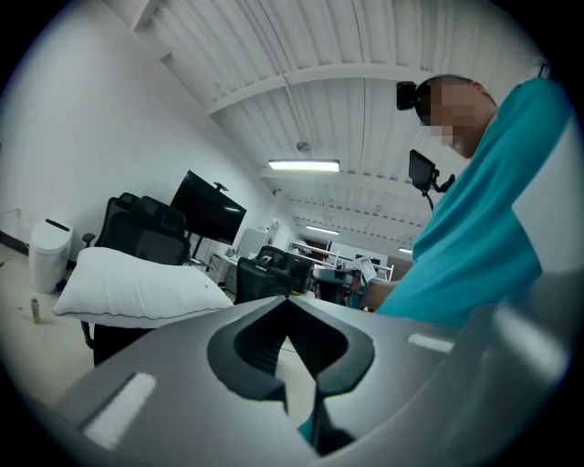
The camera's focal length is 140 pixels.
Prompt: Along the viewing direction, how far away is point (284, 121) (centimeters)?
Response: 171.7 cm.

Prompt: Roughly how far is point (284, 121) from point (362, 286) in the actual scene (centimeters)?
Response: 228.0 cm.

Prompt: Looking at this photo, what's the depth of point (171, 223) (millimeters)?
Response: 711 mm.

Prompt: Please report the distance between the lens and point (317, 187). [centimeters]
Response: 309.8 cm.

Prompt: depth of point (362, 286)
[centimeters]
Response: 31.6 cm.

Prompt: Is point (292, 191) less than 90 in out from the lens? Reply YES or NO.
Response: NO.

